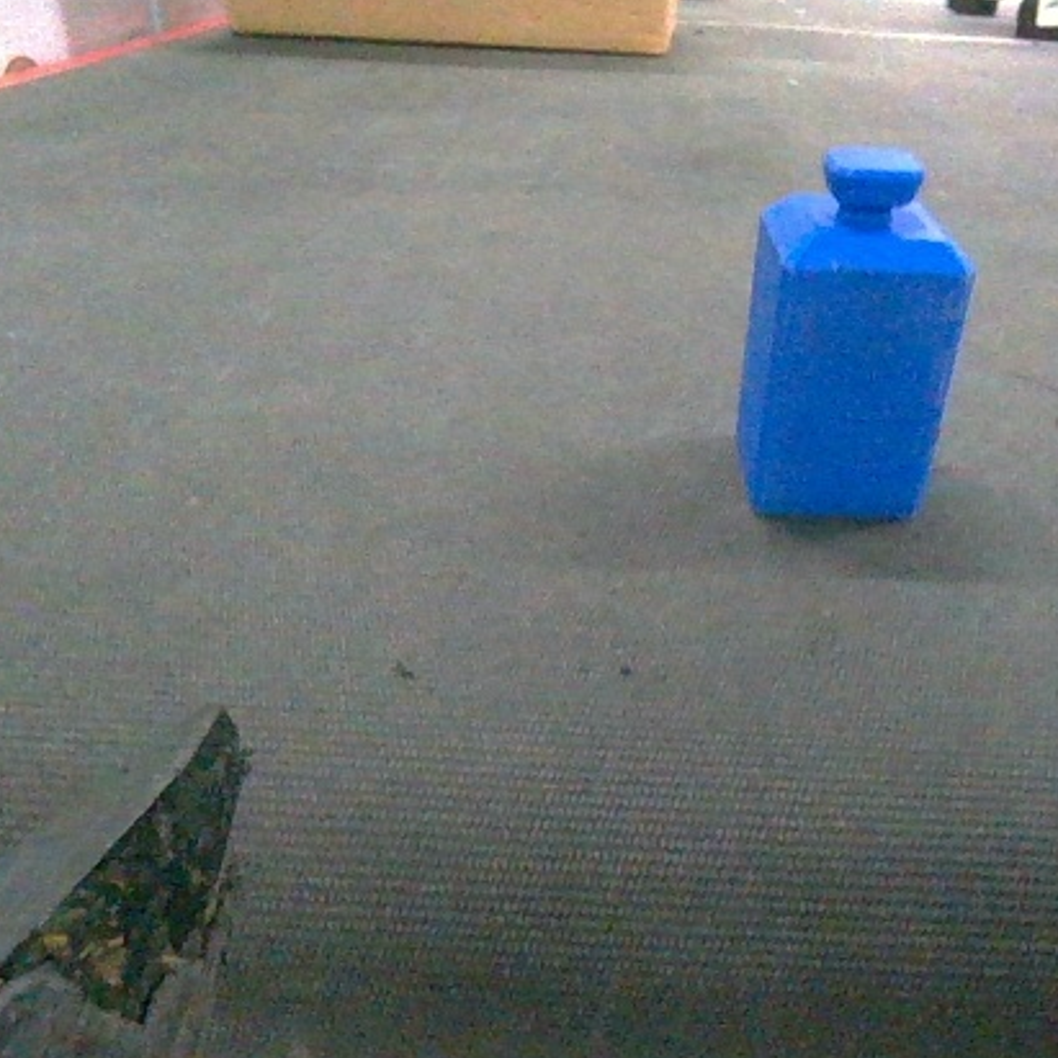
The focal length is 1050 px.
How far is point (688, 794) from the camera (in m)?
0.203
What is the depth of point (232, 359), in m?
0.361
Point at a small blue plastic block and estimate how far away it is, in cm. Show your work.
Position in the image: (858, 274)
Opposite edges: (835, 516), (879, 150)
Span in pixels = √((879 - 835)² + (516 - 150)²) = 369 px
Actual span ≈ 9.2 cm
Depth = focal length · actual span / span in pixels = 1050 · 9.2 / 369 = 26.2 cm
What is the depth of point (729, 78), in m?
0.939
